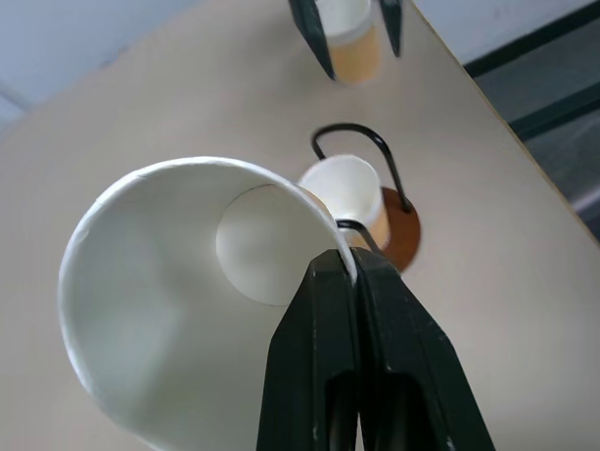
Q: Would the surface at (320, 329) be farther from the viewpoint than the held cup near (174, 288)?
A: no
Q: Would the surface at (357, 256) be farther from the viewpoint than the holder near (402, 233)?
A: no
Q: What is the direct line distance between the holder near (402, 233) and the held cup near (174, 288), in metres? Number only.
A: 0.268
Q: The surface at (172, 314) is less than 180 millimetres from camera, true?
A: yes
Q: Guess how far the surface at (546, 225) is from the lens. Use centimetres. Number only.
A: 33.2
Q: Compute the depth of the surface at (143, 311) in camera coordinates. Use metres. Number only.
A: 0.110
